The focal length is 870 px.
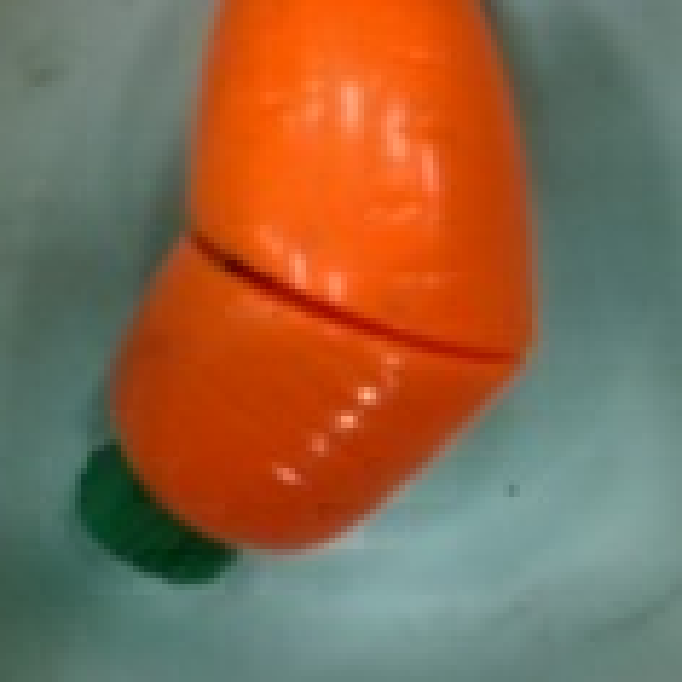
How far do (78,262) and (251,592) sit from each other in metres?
0.048

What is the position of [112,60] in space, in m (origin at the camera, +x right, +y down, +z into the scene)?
(-0.025, -0.030, 0.098)

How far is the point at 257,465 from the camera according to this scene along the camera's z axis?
0.264ft

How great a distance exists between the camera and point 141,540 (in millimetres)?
96

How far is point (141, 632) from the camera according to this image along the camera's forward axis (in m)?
0.111

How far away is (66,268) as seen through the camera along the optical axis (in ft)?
0.348

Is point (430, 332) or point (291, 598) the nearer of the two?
point (430, 332)

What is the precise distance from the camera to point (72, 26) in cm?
9.6

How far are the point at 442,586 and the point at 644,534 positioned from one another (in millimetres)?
28

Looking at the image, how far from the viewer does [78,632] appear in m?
0.106

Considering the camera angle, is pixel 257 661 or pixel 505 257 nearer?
pixel 505 257

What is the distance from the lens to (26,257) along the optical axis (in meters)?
0.104

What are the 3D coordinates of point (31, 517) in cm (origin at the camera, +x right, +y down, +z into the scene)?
(-3.7, 2.1, 10.8)

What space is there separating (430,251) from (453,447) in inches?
1.95

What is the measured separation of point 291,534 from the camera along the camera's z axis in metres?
0.087

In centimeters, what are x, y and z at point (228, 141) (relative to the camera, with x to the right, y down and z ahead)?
(-1.0, -1.7, 7.8)

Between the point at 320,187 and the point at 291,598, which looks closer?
the point at 320,187

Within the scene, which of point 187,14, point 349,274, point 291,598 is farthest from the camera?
point 291,598

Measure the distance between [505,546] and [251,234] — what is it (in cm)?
6.4

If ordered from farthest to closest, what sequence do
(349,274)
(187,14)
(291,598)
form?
1. (291,598)
2. (187,14)
3. (349,274)

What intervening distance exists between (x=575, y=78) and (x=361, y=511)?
0.054m

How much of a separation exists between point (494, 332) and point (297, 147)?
0.93 inches

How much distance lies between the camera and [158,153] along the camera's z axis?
0.103m
